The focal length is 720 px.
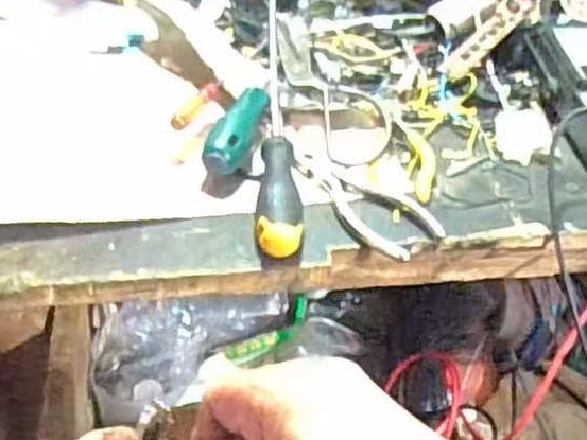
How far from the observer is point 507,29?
1.978ft

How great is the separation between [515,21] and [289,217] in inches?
12.31

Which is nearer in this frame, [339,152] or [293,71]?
[339,152]

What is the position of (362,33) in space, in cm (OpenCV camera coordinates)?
(6.2, -16.8, 64.5)

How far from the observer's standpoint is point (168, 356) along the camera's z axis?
53.2cm

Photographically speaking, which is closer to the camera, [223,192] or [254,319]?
[223,192]

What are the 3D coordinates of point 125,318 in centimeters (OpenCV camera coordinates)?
(-12.5, 7.4, 54.0)

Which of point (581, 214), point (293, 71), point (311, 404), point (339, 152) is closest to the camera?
point (311, 404)

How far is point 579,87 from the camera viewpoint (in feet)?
1.663

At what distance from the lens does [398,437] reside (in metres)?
0.279

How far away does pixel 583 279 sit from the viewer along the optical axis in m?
0.531

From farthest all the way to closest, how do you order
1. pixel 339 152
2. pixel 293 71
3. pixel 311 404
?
pixel 293 71 → pixel 339 152 → pixel 311 404

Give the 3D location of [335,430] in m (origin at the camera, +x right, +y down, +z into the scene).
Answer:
(0.016, 0.078, 0.269)

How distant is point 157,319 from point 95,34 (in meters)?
0.276

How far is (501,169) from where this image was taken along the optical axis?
1.647 feet

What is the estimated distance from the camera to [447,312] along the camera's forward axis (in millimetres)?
572

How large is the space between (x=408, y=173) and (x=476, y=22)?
194mm

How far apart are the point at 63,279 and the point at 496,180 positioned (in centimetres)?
28.8

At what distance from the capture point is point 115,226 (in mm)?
448

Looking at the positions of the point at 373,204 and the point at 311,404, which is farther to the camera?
the point at 373,204

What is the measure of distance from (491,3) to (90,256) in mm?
406

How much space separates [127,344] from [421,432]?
0.303 m

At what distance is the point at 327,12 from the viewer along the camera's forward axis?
0.701 m
